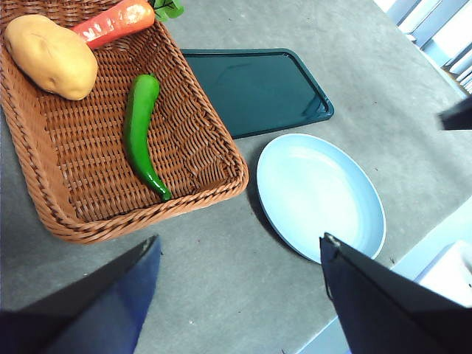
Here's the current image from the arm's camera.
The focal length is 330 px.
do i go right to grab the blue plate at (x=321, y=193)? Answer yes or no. Yes.
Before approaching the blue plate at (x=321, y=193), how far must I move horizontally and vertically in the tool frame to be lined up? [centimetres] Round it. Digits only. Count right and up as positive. 11, -11
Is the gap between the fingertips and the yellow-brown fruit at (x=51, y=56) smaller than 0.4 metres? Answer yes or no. Yes.
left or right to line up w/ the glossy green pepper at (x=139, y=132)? left
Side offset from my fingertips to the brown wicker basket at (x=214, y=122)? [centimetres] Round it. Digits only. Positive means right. -3
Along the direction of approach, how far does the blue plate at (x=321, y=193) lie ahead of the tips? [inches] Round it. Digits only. 12
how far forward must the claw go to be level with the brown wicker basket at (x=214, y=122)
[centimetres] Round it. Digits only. 26
